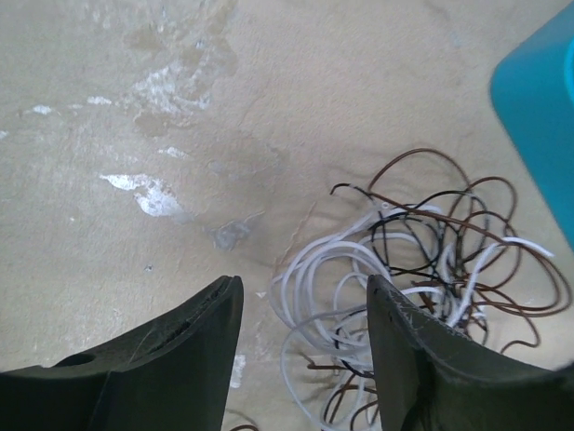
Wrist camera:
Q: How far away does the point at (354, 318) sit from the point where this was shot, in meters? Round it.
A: 0.22 m, roughly.
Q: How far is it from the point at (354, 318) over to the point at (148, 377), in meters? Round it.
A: Close to 0.16 m.
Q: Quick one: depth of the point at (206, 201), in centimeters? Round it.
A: Roughly 20 cm.
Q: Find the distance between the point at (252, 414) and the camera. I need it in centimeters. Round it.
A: About 21 cm.
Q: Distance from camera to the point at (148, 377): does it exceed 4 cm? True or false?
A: True.
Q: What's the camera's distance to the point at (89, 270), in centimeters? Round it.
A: Roughly 19 cm.
